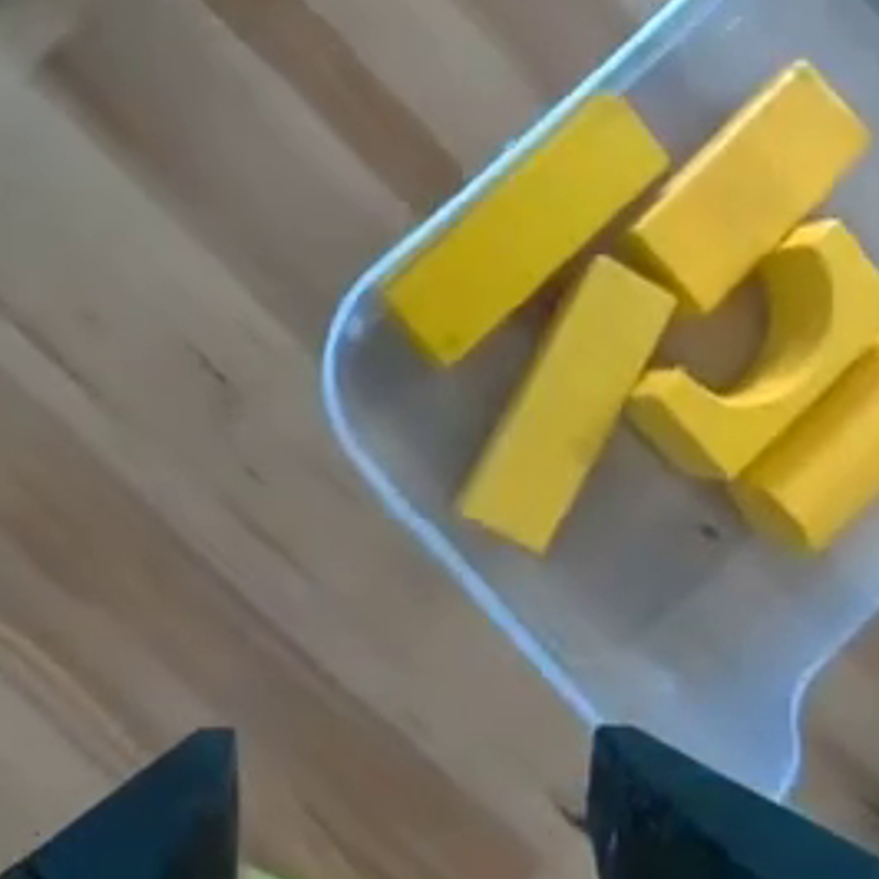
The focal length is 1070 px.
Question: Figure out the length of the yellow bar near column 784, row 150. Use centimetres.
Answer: 6.2 cm.

